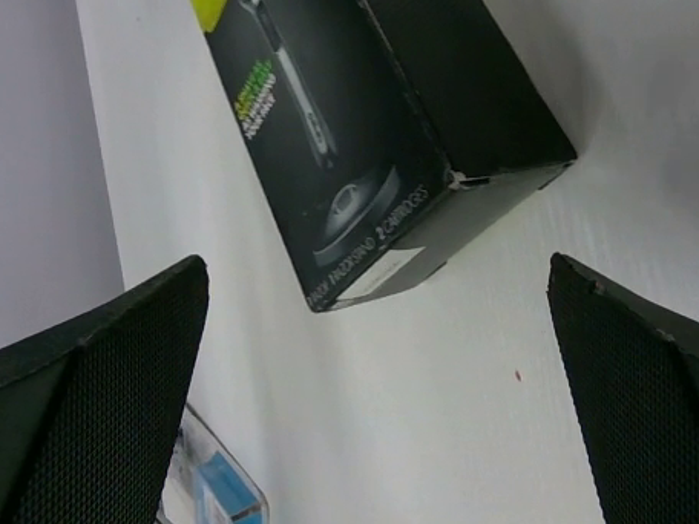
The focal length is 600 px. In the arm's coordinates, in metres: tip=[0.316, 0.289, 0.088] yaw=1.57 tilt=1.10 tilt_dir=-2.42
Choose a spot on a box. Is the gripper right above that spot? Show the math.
Box: pixel (397, 126)
Going straight down, the gripper lands at: (561, 228)
Offset right in the image: about -0.017 m
Offset up in the image: about 0.034 m
Image right, in the arm's axes = (cos(yaw), sin(yaw)) = (cos(1.57), sin(1.57)) = (0.001, 1.000)
Image up, in the arm's axes = (-sin(yaw), cos(yaw)) = (-1.000, 0.001)
Move = offset right * image right + offset up * image up = -0.017 * (0.001, 1.000) + 0.034 * (-1.000, 0.001) = (-0.034, -0.017) m
Goal = tip + move = (0.316, 0.289) + (-0.034, -0.017) = (0.282, 0.272) m
Distance to move = sqrt((-0.034)^2 + (-0.017)^2) = 0.038 m
Lined up (within 0.02 m)? 0.038 >= 0.02, so no
